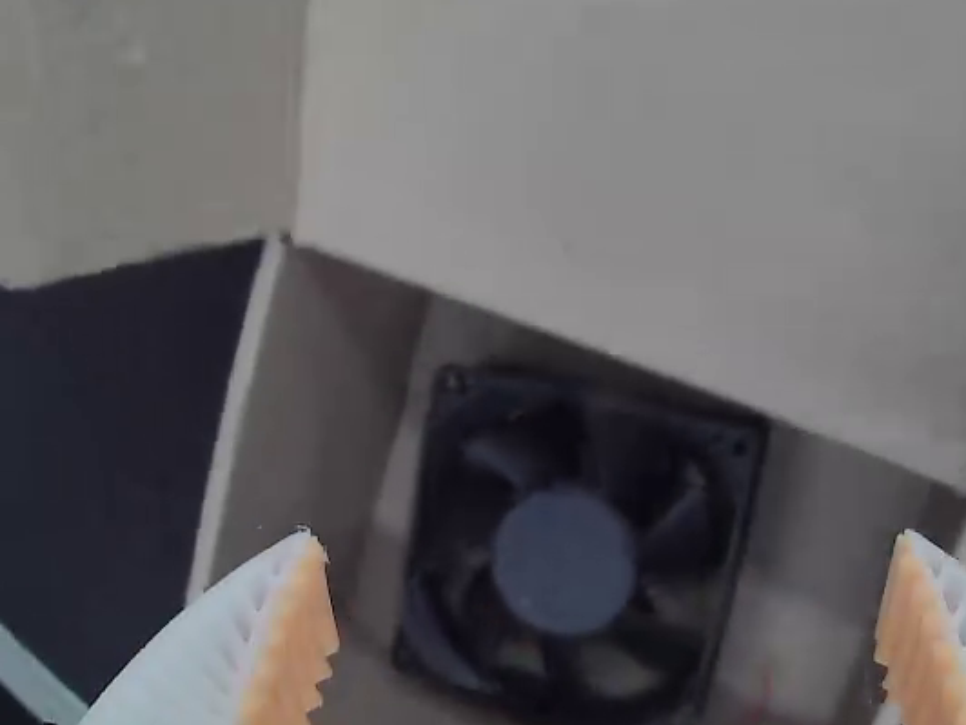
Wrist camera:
measured distance the fan at x=572, y=566 to the lid at x=709, y=166: 13.1 cm
the fan at x=572, y=566 grip opening: 9.2 cm
front-most of the lid at x=709, y=166, the fan at x=572, y=566: the lid
